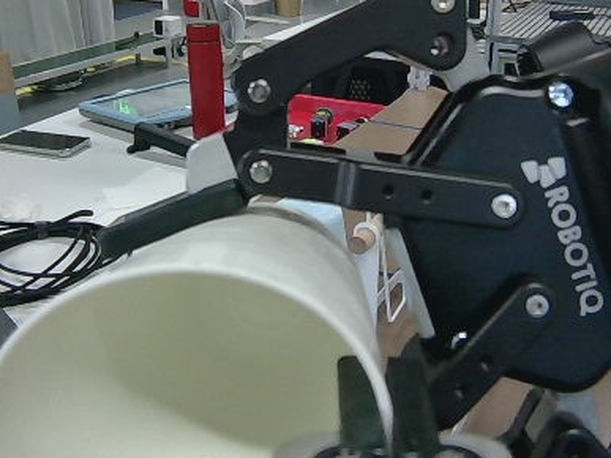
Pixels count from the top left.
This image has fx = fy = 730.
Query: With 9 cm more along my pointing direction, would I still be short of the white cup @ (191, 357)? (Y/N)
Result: N
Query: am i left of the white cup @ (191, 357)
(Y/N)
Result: N
